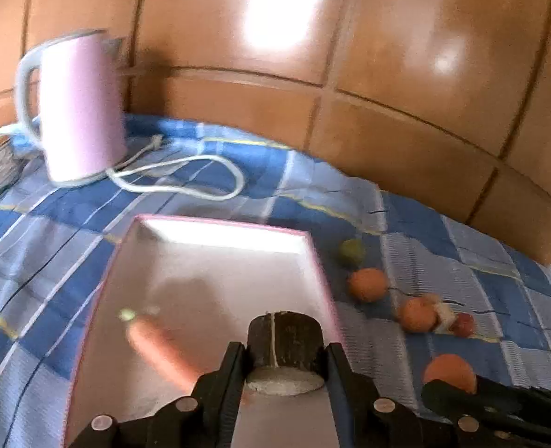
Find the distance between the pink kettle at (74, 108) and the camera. 12.3 in
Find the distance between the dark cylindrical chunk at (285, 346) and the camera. 4.0 in
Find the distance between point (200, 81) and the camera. 18.8 in
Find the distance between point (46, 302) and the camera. 7.8 in
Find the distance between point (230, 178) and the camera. 17.3 in
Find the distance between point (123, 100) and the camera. 19.6 in
